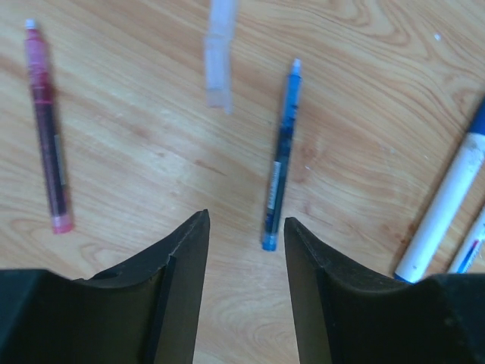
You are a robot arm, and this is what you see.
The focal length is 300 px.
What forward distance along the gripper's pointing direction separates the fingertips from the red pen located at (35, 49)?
Around 8.0 cm to go.
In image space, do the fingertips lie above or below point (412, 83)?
In the 2D image, the fingertips are below point (412, 83).
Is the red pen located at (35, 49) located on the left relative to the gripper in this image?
yes
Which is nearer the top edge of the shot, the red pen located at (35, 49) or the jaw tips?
The red pen located at (35, 49) is closer to the top edge than the jaw tips.
